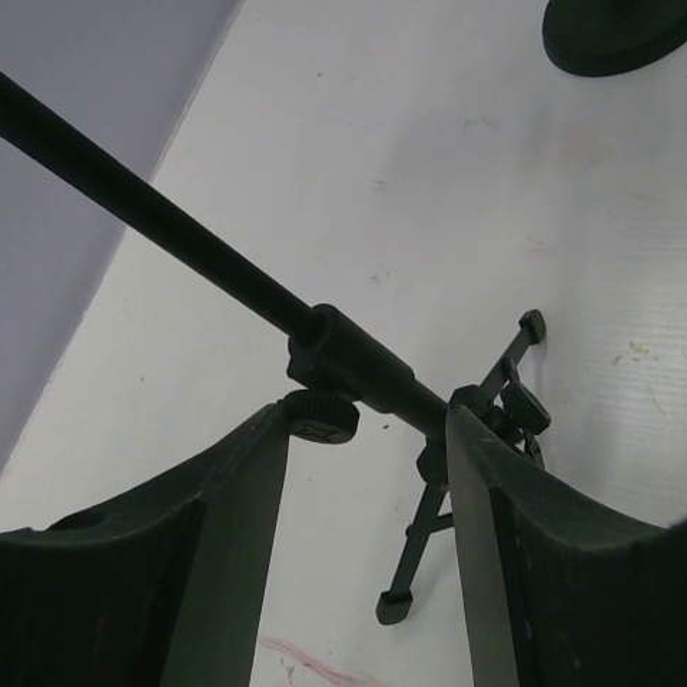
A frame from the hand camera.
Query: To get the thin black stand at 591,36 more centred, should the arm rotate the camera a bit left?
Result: No
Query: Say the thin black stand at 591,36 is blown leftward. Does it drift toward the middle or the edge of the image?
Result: The middle
